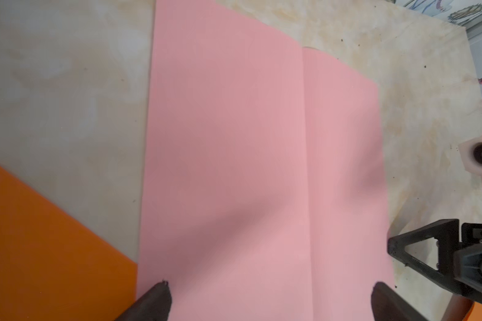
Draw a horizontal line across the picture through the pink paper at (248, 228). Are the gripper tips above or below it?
below
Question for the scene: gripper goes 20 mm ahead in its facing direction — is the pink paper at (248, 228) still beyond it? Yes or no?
yes
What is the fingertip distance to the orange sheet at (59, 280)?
8.5 cm
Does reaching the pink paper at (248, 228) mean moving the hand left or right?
left
